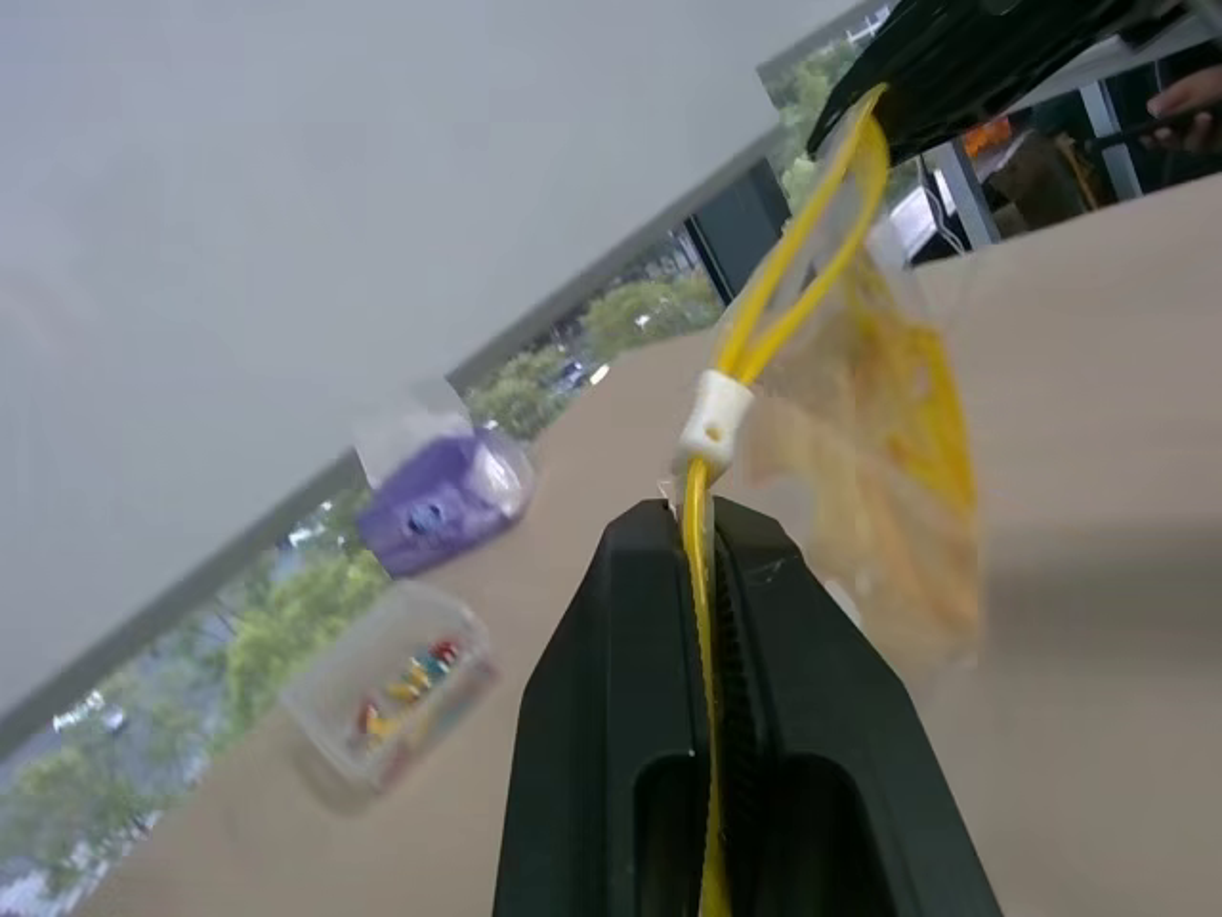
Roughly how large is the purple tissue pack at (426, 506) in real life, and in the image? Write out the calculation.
Actual span ≈ 13.9 cm
Opposite edges: (364, 538), (526, 457)
Span in the image = √((526 - 364)² + (538 - 457)²) = 181 px
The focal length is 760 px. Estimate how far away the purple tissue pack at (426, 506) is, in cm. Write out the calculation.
Distance from the camera = focal length × actual span / span in the image = 760 × 13.9 / 181 = 58.4 cm
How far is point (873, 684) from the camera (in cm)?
6.5
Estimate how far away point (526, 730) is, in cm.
6.5
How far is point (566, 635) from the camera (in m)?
0.074
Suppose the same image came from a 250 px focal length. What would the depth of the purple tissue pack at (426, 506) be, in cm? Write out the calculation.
Distance from the camera = focal length × actual span / span in the image = 250 × 13.9 / 181 = 19.2 cm
